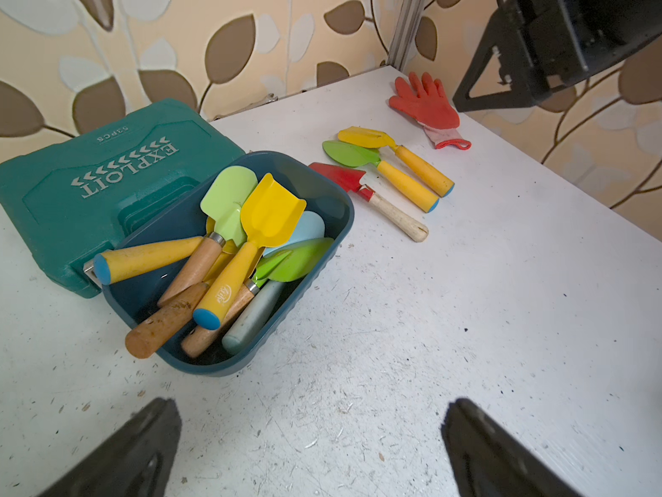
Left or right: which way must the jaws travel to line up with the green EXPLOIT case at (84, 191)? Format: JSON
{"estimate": "left"}
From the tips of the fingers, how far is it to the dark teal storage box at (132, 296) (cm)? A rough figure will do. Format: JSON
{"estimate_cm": 25}
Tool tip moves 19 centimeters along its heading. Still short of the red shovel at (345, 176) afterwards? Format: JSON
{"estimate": true}
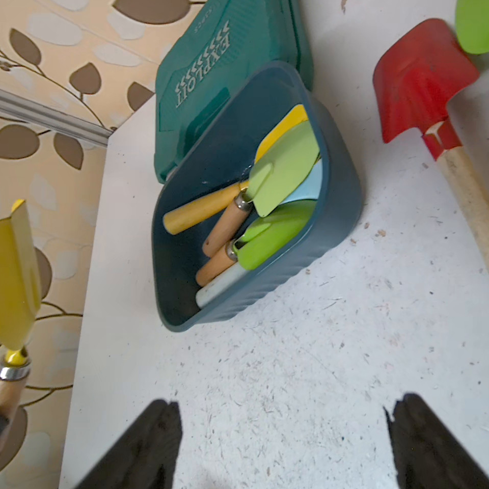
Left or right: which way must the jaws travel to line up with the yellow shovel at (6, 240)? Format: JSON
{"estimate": "left"}
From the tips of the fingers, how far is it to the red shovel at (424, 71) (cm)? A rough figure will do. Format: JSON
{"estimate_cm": 22}
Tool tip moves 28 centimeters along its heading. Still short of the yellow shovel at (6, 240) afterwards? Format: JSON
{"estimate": false}
